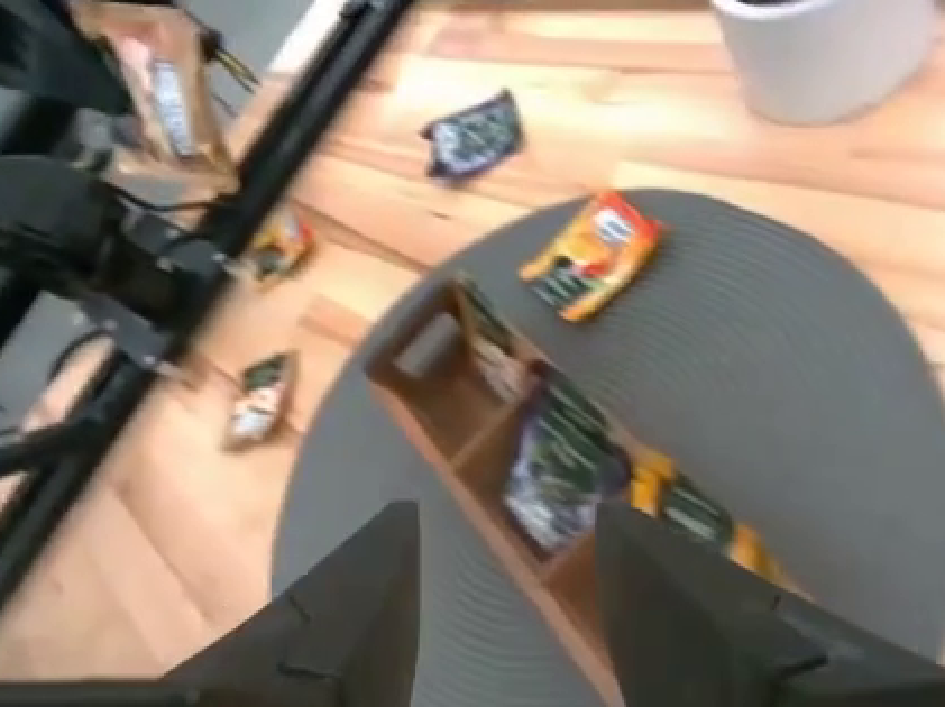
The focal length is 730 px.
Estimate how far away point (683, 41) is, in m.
0.461
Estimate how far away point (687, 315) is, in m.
0.374
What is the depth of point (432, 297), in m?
0.390
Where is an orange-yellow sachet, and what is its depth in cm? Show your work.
Location: (593, 254)
Opposite edges: (549, 303), (638, 212)
Size in the image = √((638 - 549)² + (303 - 212)²) = 127 px
True size ≈ 7.1 cm
Distance = focal length · true size / size in the image = 730 · 7.1 / 127 = 40.8 cm
